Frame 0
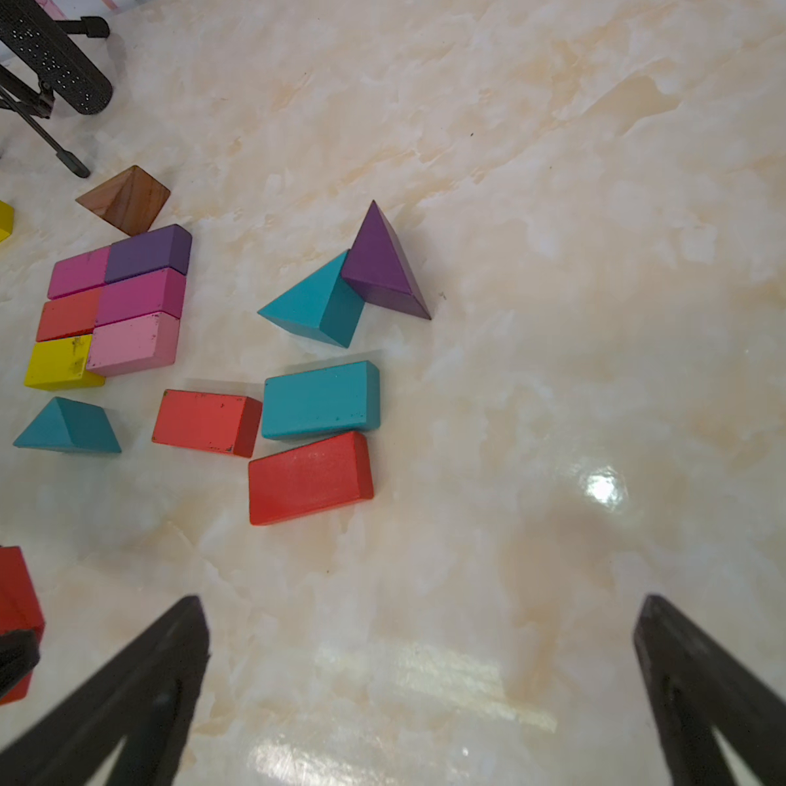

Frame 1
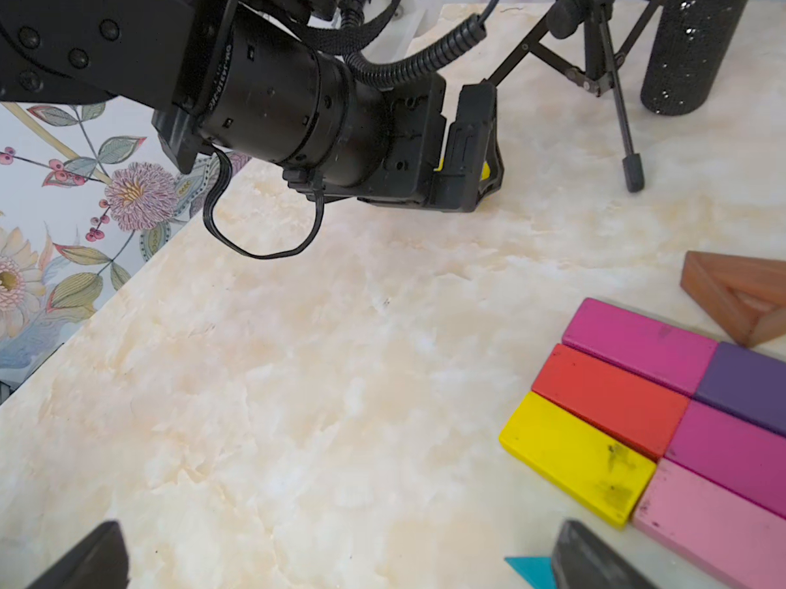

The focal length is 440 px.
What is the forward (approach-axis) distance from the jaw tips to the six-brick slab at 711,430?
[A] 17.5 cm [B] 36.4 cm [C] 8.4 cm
[C] 8.4 cm
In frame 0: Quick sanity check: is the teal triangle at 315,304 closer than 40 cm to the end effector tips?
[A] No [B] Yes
[B] Yes
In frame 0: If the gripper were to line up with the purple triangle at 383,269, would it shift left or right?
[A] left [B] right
[A] left
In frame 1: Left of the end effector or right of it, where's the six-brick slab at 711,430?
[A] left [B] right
[B] right
